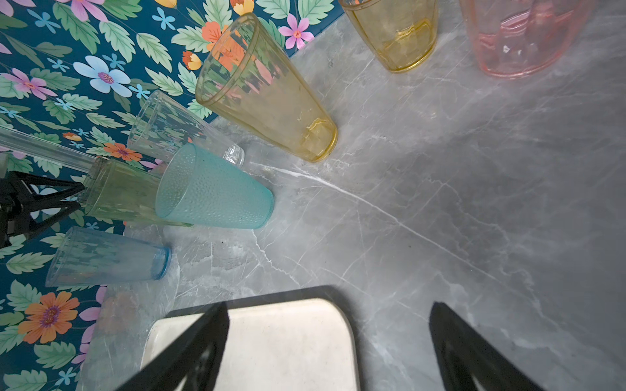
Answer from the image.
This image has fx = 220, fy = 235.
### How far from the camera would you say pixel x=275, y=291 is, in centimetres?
From the lens, pixel x=275, y=291 is about 25.6 cm away.

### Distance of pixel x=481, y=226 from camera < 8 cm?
No.

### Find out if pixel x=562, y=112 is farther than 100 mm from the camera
Yes.

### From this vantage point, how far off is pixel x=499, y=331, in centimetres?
The estimated depth of pixel x=499, y=331 from the camera is 14.2 cm.

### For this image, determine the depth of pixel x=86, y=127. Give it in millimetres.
In camera coordinates, pixel x=86, y=127 has a depth of 562 mm.

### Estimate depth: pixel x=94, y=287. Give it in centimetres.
The range from the camera to pixel x=94, y=287 is 61.8 cm.

